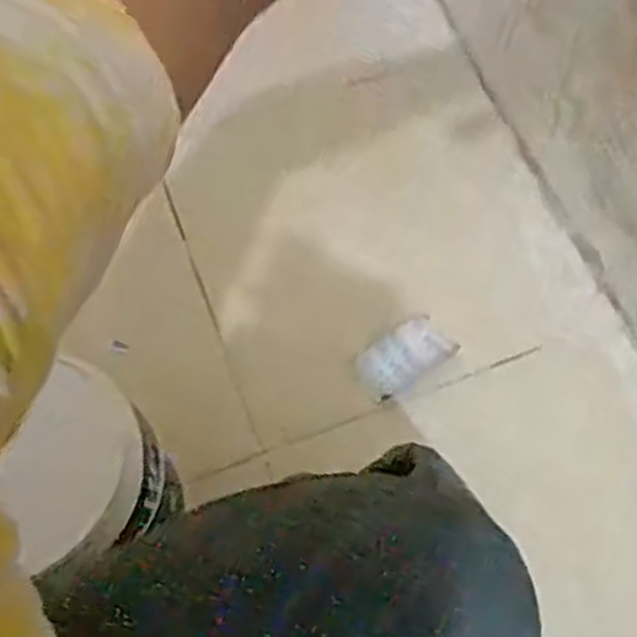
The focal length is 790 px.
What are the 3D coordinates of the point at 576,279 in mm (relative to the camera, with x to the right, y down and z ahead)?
(287, -42, 853)

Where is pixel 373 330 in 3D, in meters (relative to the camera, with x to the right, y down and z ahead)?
(0.061, 0.013, 0.837)

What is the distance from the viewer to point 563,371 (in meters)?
0.80

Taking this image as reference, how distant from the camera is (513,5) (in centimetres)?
85.0

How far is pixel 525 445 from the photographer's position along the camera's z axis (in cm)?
77.4

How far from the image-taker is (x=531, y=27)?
81.8 cm

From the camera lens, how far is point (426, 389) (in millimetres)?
803

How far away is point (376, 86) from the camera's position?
1022 millimetres

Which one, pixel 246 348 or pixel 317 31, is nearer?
pixel 246 348

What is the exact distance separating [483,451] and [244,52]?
0.55 meters

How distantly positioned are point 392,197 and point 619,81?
0.982 ft

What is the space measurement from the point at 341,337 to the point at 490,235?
8.30 inches

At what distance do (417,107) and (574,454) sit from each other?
50.6 centimetres

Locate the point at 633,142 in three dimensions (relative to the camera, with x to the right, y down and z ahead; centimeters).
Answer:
(28.6, -15.8, 69.4)

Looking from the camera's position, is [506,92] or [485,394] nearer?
[485,394]

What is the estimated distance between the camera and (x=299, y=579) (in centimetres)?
35.5

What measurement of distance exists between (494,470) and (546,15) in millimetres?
451

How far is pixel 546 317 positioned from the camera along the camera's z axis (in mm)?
837

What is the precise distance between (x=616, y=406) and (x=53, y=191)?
0.70 meters

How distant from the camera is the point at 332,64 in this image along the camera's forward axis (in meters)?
1.01
